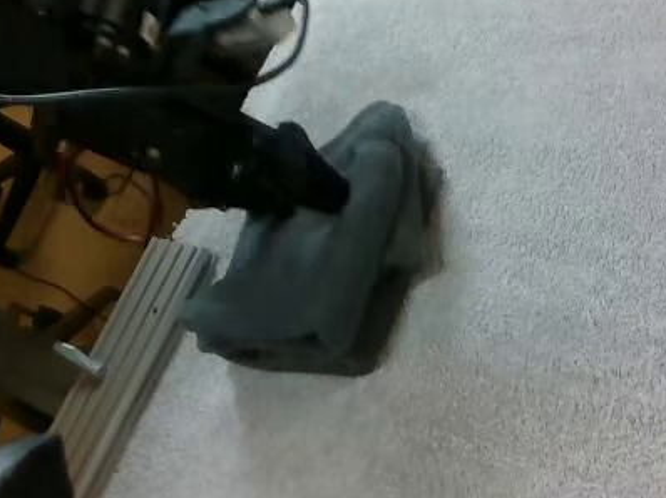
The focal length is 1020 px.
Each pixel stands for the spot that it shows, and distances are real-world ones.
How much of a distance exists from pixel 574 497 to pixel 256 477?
0.234 m

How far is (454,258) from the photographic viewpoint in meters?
0.636

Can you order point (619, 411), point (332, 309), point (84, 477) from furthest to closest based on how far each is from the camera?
point (84, 477) → point (332, 309) → point (619, 411)

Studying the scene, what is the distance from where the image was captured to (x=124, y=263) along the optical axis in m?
2.413

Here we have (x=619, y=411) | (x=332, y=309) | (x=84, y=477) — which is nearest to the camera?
(x=619, y=411)

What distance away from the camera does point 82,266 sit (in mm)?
2536

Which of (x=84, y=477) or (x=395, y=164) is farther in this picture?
(x=84, y=477)

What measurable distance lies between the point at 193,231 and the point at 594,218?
0.376m

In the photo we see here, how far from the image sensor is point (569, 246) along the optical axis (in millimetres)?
579

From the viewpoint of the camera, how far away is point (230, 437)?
2.284 feet

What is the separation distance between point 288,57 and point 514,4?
19.0 centimetres

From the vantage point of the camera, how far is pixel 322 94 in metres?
0.819

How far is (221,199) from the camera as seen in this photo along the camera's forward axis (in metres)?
0.615

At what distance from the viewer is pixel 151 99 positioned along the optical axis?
563 mm

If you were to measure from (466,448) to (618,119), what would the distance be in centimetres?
21.5

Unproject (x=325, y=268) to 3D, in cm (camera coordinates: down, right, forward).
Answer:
(1.2, -0.5, 61.4)

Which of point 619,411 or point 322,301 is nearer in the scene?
point 619,411

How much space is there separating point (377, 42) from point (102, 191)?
6.387 ft

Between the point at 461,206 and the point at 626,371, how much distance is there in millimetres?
178

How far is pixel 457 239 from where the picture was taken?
64.2 centimetres

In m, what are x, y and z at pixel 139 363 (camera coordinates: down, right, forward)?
(0.089, -0.149, 0.801)

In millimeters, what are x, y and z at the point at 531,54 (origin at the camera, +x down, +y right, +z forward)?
(-130, 132, 677)
